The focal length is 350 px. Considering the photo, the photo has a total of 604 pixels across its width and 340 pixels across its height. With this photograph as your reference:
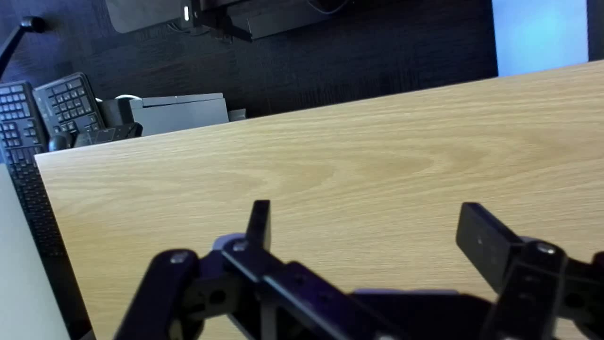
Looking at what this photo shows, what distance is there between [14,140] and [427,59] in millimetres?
1195

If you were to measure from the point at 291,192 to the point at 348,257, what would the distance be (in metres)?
0.126

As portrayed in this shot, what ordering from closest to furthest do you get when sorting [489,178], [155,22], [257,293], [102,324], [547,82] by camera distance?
[257,293], [547,82], [489,178], [155,22], [102,324]

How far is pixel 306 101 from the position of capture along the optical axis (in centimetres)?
128.7

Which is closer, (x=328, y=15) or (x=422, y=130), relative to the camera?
(x=422, y=130)

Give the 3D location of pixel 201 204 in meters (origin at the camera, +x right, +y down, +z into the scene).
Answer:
(-0.160, 0.051, 0.541)

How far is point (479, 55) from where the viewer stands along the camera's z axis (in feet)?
3.689

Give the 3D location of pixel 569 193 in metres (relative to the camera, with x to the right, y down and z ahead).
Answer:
(0.319, 0.026, 0.417)

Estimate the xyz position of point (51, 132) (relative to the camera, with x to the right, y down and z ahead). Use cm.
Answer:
(-57.9, -9.0, 79.5)

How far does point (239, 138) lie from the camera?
1.628 feet

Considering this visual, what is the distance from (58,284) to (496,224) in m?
0.983

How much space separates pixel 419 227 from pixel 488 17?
3.080ft

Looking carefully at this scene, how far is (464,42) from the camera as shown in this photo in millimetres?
1124

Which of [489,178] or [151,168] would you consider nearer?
[489,178]

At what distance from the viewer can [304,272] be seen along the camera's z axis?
0.095 metres

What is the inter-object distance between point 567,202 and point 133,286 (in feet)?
2.215

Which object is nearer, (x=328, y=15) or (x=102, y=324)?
(x=102, y=324)

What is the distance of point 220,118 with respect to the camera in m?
1.231

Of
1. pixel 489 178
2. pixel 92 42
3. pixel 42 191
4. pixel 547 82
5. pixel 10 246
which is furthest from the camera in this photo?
pixel 92 42

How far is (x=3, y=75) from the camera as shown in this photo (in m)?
1.559

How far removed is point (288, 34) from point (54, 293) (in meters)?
1.031

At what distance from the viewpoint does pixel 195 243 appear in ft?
1.851

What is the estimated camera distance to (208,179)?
526 millimetres
